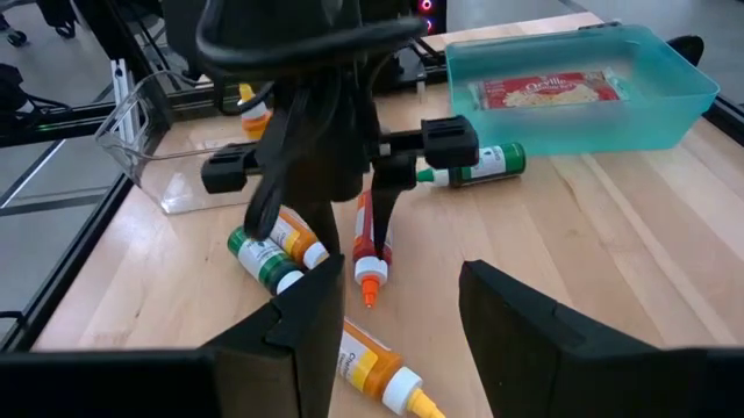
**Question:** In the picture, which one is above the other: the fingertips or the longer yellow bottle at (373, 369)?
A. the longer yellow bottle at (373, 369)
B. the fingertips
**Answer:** B

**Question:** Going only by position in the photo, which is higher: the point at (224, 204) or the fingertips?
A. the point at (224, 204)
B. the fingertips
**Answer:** A

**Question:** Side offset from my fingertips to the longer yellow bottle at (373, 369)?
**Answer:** left by 0.9 cm

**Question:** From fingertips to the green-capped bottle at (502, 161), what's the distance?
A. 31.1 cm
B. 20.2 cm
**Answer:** A

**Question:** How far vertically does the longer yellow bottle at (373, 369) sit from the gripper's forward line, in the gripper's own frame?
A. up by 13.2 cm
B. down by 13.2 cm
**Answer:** B

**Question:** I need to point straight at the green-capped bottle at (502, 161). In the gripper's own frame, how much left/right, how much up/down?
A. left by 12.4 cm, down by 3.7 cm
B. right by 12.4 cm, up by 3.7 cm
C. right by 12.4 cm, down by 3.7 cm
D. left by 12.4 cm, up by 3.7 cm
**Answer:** C

